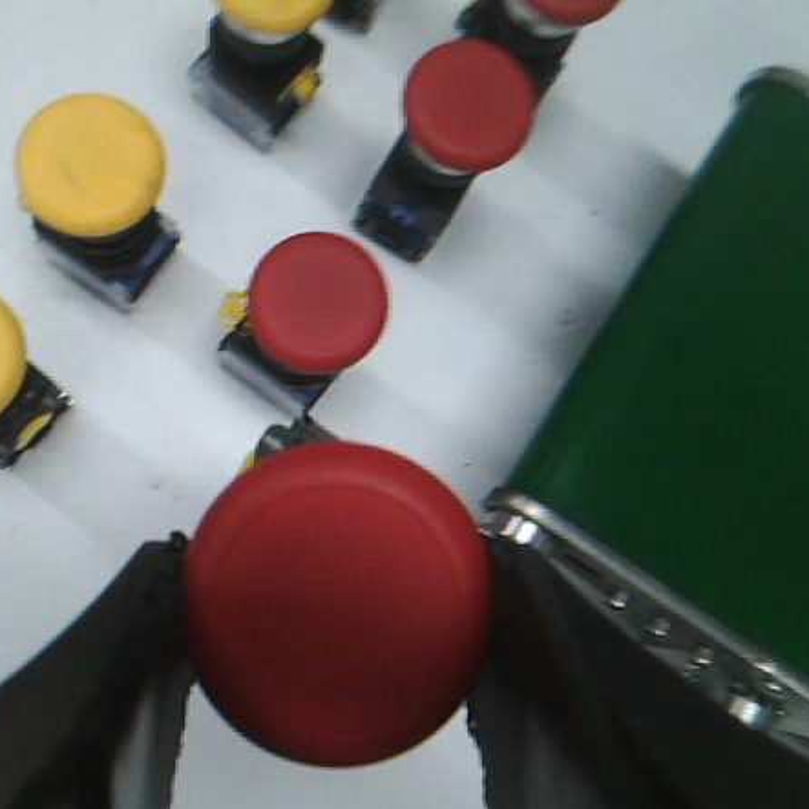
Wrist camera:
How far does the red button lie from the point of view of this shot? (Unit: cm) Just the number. 11.1
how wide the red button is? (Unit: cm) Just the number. 3.8
